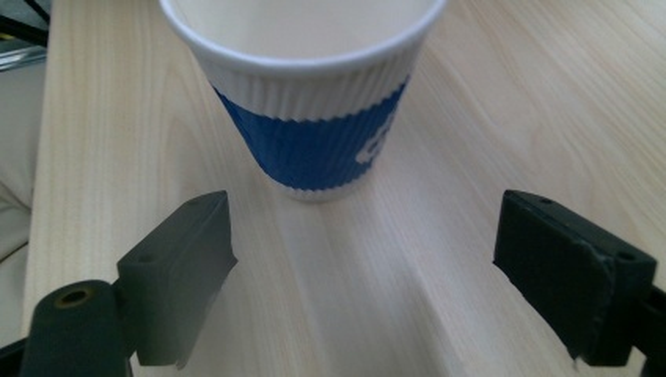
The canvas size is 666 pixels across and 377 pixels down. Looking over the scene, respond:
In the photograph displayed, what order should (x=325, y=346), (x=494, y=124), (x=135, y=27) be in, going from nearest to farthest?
(x=325, y=346) < (x=494, y=124) < (x=135, y=27)

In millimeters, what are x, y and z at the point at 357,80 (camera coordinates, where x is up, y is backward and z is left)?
(25, -80, -6)

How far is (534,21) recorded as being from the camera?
22.1 cm

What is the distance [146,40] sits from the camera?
0.215 meters

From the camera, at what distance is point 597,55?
20.5 cm

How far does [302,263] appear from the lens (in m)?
0.146

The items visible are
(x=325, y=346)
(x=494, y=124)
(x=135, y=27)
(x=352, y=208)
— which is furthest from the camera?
(x=135, y=27)

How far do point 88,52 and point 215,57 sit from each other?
19.2cm

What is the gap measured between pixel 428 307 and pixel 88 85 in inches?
8.58

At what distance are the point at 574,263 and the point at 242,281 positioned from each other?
0.116 m

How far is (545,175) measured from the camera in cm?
16.5

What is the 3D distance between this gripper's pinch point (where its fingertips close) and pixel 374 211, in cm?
4.6

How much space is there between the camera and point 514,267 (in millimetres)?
85

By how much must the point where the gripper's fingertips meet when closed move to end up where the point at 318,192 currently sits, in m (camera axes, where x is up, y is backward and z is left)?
(0.005, -0.031, 0.015)

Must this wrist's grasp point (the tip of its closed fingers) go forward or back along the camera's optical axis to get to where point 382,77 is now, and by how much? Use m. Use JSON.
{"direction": "back", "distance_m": 0.029}

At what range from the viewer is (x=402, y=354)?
12.9 cm

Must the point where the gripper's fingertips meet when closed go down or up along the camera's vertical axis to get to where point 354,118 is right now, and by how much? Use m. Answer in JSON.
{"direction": "up", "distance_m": 0.026}

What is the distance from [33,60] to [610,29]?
1.561 m

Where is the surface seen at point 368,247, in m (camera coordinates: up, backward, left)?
(-0.026, -0.149, -0.016)

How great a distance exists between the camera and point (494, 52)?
0.678ft

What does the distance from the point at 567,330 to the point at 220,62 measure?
0.311 feet

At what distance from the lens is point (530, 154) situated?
0.171 m

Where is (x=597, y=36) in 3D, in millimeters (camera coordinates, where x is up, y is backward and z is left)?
(95, -213, -167)

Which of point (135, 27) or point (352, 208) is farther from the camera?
point (135, 27)

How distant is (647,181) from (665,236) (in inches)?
1.12

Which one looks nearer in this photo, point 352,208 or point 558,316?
point 558,316

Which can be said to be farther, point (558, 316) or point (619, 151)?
point (619, 151)
